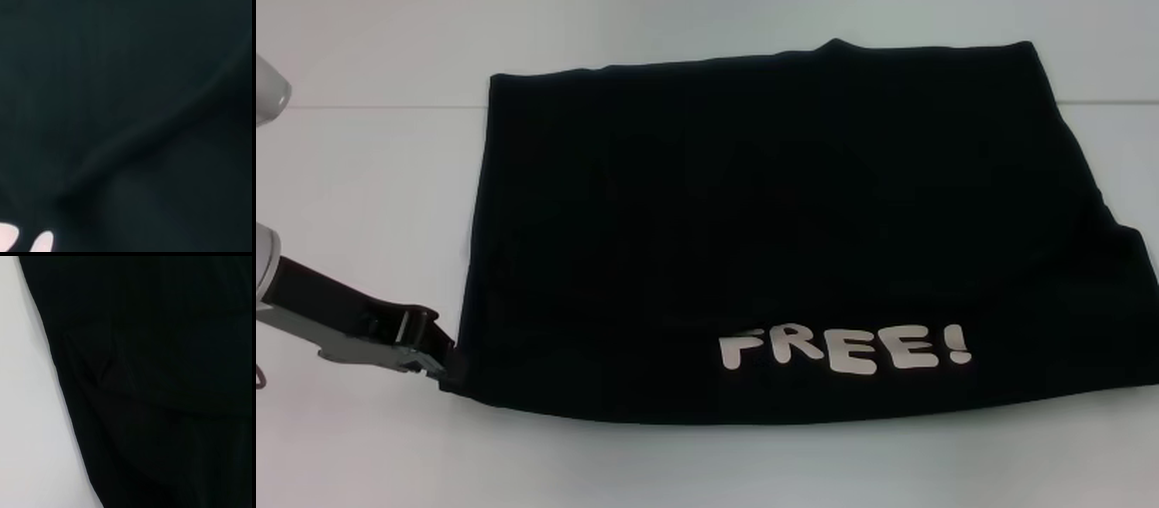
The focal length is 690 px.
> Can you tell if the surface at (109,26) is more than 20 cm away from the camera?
yes
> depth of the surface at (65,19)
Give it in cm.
33.7
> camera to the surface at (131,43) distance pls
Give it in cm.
31.4
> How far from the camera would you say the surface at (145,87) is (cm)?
30.5
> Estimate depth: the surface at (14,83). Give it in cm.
33.6
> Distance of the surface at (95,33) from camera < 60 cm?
yes
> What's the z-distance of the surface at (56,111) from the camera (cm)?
32.1
